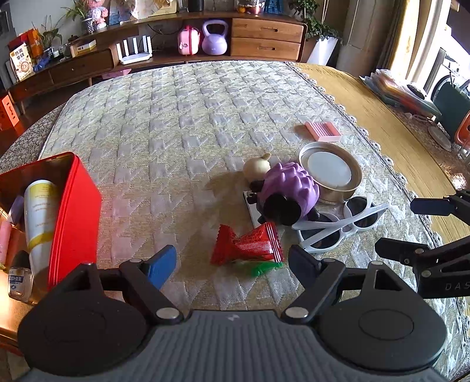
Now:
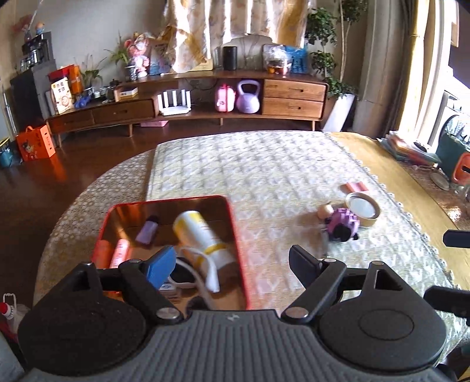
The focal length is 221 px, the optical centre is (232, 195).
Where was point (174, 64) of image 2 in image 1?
[134, 10]
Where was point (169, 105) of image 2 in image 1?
[130, 53]
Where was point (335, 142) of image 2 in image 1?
[299, 73]
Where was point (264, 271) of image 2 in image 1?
hidden
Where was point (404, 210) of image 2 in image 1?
[396, 171]
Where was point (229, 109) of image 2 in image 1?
[193, 51]
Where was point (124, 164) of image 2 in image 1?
[36, 125]
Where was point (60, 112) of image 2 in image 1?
[21, 78]
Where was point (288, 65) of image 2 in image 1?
[261, 4]
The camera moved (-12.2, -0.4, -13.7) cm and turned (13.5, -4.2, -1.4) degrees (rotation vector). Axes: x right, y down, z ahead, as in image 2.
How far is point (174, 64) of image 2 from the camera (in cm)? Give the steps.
Same point in image 1: (134, 10)
Lens distortion: too large to triangulate
Estimated depth ≈ 149.3 cm
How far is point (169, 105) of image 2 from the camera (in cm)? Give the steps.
Same point in image 1: (130, 53)
Lens distortion: too large to triangulate
Estimated depth ≈ 169.0 cm
